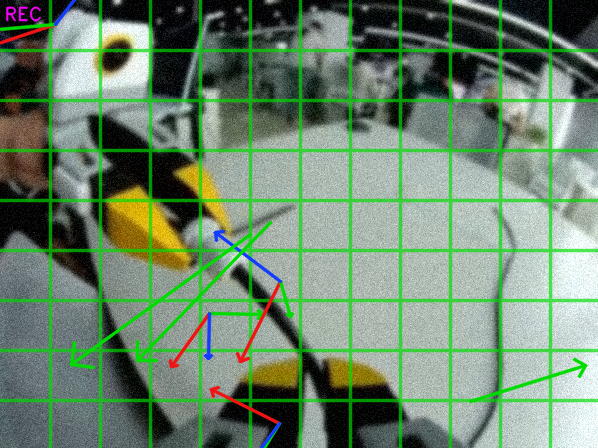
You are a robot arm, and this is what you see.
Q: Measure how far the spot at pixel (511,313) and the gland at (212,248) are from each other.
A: Approximately 43.5 cm.
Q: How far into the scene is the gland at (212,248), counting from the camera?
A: 10.6 cm or so.
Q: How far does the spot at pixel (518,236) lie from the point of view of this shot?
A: Its depth is about 45.7 cm.
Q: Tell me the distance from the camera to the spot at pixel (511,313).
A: 28.0 cm.
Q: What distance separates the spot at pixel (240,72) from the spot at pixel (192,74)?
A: 512.0 cm
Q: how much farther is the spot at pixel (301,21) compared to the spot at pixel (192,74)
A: 277.9 cm more distance.
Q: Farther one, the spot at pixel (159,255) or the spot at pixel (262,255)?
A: The spot at pixel (262,255) sits farther back.
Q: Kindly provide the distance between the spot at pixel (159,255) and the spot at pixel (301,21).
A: 465.1 cm
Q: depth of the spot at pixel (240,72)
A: The depth is 459.8 cm.
